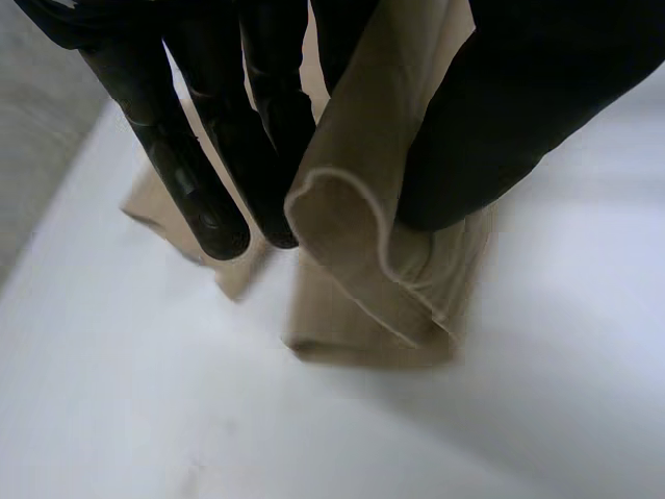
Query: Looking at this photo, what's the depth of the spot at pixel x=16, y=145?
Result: about 0.646 m
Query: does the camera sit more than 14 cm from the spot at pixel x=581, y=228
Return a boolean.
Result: true
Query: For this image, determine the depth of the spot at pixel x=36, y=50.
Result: about 0.650 m
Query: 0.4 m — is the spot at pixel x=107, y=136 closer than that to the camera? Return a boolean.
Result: false
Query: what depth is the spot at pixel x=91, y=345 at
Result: about 0.410 m
